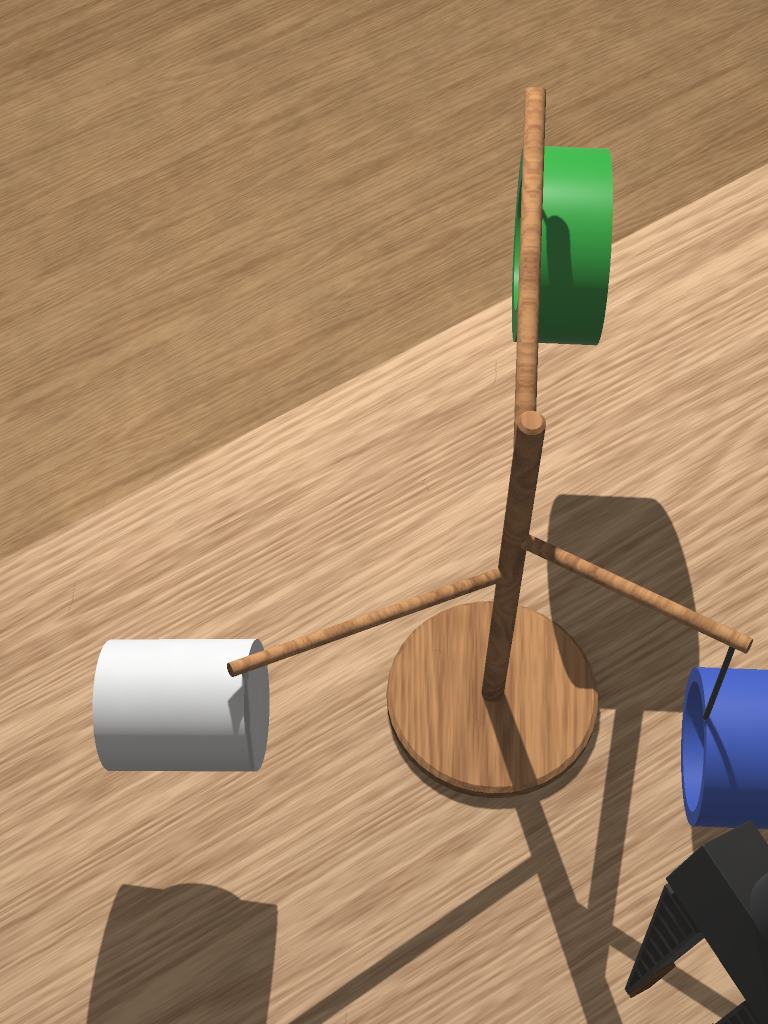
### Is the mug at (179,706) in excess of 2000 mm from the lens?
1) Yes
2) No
2

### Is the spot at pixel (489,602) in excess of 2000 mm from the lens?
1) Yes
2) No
2

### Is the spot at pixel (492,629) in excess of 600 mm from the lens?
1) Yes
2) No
1

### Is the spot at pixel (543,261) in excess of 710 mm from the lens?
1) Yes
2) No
1

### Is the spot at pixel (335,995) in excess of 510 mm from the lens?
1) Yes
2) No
1

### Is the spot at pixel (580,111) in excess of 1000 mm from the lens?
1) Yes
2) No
1

